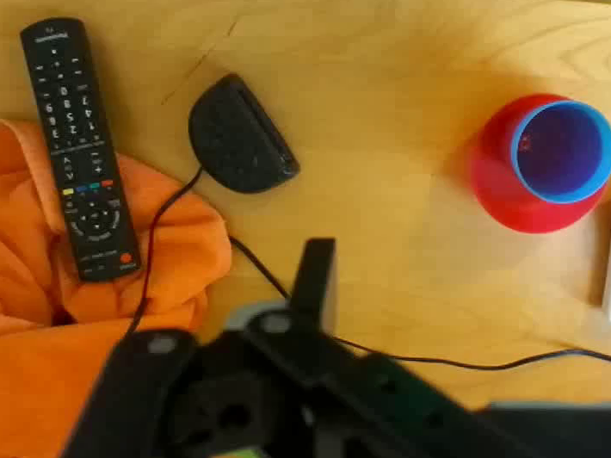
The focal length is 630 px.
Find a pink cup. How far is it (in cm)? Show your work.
Pixel: (504, 186)
Edges: (508, 228), (572, 100)
Size in pixels = sqrt((572 - 508)^2 + (228 - 100)^2) = 143 px
Real size ≈ 11.5 cm
Depth = focal length * real size / size in pixels = 630 * 11.5 / 143 = 50.7 cm
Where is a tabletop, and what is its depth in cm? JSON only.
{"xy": [382, 170], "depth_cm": 56.8}
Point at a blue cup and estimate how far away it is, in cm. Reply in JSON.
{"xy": [564, 151], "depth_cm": 51.8}
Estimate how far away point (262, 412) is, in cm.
11.5
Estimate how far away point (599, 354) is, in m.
0.620
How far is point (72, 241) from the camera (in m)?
0.507
